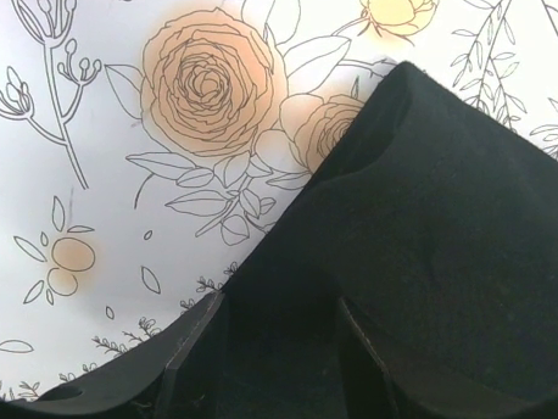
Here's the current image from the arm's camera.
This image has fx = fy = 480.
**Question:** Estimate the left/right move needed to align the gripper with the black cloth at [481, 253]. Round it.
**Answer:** Right by 0.06 m

